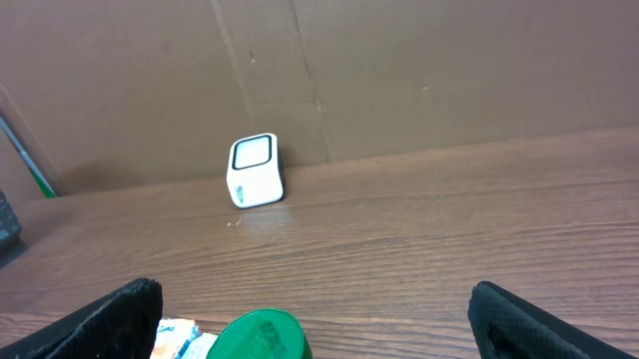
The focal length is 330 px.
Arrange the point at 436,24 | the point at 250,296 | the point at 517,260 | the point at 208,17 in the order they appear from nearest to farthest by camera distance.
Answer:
the point at 517,260 < the point at 250,296 < the point at 436,24 < the point at 208,17

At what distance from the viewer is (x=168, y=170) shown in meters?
0.77

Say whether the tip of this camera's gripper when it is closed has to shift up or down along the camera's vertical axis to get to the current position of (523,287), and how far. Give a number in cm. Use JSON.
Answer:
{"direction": "down", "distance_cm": 6.3}

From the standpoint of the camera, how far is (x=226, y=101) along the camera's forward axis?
2.104 ft

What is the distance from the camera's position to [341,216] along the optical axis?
459 mm

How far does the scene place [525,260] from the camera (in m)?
0.31

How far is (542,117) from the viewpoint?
521 mm

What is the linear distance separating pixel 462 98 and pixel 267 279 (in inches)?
16.66

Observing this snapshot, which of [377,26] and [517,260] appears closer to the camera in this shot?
[517,260]

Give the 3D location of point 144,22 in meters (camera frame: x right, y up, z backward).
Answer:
(-0.325, 0.295, -0.606)

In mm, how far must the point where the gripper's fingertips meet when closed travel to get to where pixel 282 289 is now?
281

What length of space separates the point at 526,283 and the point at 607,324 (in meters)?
0.06

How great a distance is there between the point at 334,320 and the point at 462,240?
167 mm

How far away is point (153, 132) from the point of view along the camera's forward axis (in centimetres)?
72.3

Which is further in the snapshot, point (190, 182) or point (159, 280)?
point (190, 182)

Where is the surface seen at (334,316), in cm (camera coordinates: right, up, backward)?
(1.8, -13.3, -30.9)

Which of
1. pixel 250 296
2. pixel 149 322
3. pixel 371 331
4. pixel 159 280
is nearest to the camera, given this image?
pixel 149 322

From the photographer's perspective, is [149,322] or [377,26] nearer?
[149,322]

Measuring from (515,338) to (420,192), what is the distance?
0.41 metres

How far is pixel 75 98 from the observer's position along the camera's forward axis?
2.420 feet

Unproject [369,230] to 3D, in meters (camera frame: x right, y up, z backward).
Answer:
(0.068, -0.067, -0.414)

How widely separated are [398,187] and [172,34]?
19.66 inches

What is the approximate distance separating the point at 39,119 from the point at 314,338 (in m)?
0.90

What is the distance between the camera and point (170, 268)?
0.45 meters

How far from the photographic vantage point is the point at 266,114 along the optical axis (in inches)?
24.92

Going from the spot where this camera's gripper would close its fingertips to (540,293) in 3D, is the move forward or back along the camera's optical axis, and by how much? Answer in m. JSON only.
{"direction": "forward", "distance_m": 0.183}

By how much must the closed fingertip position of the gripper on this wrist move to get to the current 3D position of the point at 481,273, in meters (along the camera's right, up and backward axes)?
(0.160, -0.058, -0.216)
